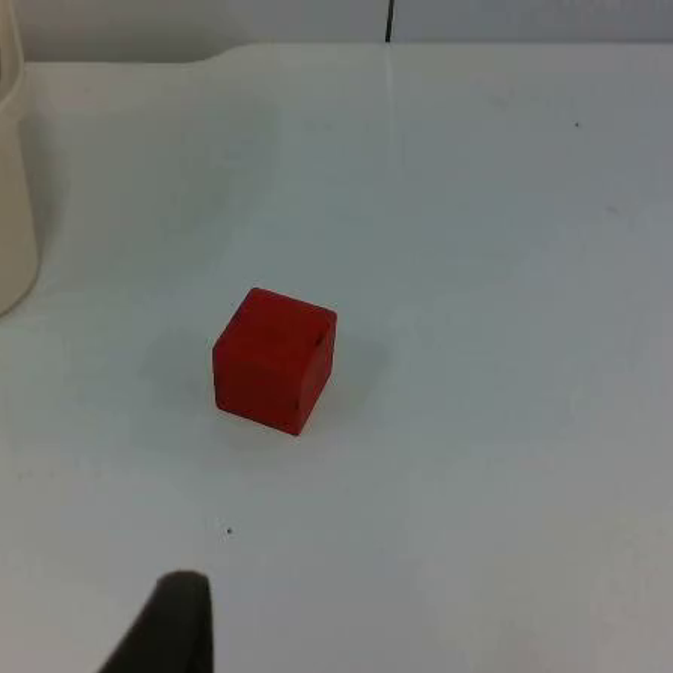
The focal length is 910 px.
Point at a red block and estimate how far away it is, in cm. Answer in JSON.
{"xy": [273, 362], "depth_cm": 44.0}
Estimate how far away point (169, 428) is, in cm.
48.1
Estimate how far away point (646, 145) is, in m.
0.64
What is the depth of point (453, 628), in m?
0.40
